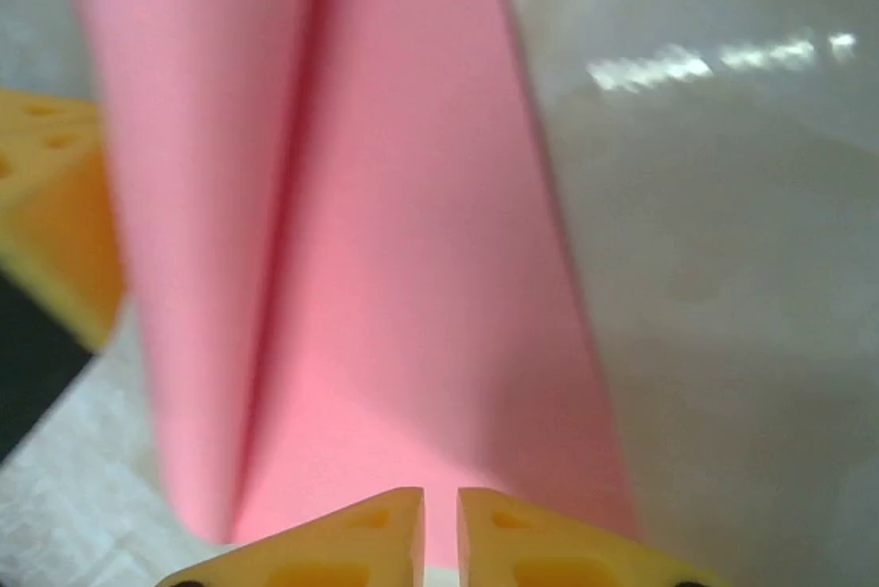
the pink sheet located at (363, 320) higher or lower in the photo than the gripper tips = higher
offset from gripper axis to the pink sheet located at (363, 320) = left 1.3cm / up 2.2cm
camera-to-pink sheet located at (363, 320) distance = 10.3cm
